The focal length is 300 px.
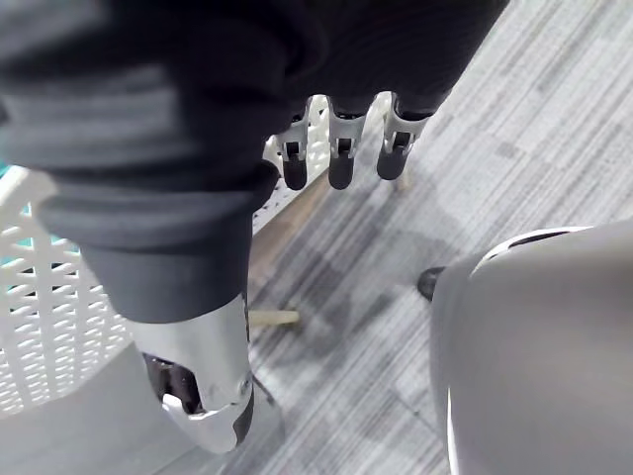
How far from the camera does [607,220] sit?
462 millimetres

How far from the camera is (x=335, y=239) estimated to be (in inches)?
23.27

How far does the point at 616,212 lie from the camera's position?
1.509ft

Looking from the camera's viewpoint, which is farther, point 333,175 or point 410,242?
point 410,242

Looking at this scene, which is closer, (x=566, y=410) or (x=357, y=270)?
(x=566, y=410)

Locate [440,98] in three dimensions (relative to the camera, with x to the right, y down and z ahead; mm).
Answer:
(47, -54, 107)

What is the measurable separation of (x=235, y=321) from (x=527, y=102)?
663mm

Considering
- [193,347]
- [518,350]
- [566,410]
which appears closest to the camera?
[193,347]

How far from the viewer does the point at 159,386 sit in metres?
0.06

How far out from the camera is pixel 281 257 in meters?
0.62

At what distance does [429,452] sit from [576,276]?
48.2cm

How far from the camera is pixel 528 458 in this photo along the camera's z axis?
12.7 centimetres

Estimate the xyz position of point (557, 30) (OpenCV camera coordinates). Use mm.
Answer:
(444, -389, 521)

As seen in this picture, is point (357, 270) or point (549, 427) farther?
point (357, 270)

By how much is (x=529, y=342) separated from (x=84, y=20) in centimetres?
18.8

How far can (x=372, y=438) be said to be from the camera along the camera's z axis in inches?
20.55

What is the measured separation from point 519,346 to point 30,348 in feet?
0.85

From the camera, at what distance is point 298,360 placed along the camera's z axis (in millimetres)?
581

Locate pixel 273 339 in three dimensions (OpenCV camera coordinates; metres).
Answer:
(-0.071, 0.185, 0.602)

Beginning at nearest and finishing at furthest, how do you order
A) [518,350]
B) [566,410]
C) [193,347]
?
[193,347] → [566,410] → [518,350]

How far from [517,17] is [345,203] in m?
0.46

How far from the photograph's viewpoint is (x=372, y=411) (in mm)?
528

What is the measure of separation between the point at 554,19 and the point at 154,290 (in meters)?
0.79
